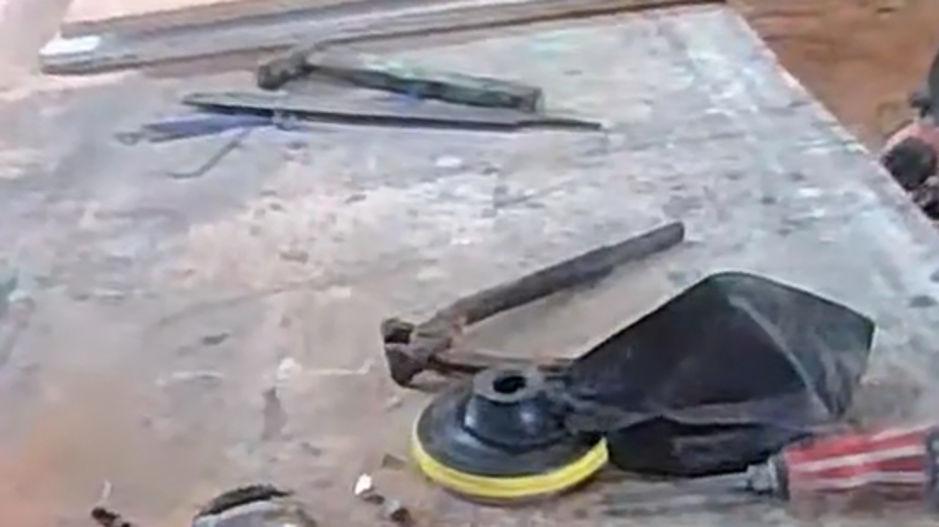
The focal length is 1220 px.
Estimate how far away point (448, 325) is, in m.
0.66
